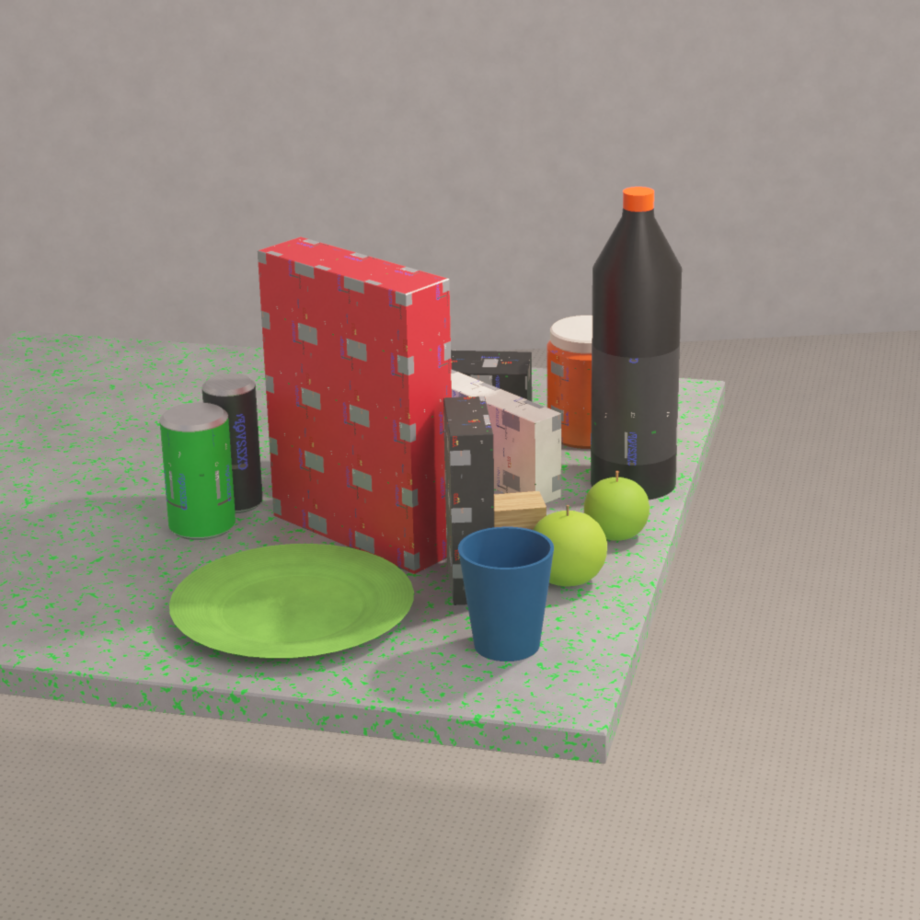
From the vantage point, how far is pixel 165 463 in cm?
195.2

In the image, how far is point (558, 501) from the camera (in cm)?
203.7

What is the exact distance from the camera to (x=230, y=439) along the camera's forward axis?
1.988 m

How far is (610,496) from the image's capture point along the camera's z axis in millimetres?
1923

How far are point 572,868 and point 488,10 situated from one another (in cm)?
212.2

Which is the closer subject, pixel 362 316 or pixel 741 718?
pixel 362 316

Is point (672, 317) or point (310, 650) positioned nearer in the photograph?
point (310, 650)

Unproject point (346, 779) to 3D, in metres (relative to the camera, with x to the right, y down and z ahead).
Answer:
(-0.166, 0.466, 2.935)

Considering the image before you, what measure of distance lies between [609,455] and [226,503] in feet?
1.266

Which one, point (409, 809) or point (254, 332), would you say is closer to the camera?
point (409, 809)

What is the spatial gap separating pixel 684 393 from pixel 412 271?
557 millimetres

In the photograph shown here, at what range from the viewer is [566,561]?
1830 mm

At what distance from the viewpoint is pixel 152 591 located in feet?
6.151

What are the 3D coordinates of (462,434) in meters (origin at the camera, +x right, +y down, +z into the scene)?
(0.002, -0.022, 1.770)

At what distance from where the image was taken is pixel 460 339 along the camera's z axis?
4.516 meters

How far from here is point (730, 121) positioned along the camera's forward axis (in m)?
4.367

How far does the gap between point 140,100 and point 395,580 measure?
2.607 m
